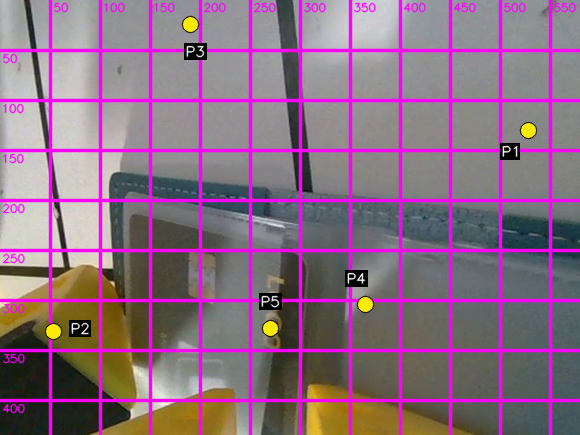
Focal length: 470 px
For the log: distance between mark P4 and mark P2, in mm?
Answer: 68
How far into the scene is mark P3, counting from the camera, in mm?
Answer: 110
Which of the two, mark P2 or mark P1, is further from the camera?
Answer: mark P2
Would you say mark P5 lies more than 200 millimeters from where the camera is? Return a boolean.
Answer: false
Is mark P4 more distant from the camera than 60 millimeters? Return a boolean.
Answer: true
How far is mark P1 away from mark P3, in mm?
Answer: 76
